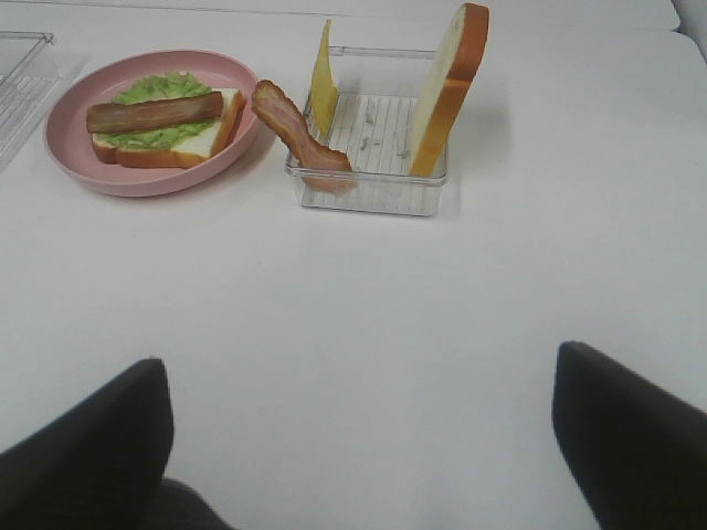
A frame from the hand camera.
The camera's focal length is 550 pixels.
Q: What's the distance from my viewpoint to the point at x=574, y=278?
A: About 42.6 centimeters.
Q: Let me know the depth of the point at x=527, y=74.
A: Around 59.9 centimeters.
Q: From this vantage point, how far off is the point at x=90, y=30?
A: The camera is 68.1 centimeters from the point at x=90, y=30.
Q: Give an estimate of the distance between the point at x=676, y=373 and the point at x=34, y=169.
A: 55.8 centimeters
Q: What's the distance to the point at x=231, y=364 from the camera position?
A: Depth: 38.7 centimeters.
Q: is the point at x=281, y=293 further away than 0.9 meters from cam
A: no
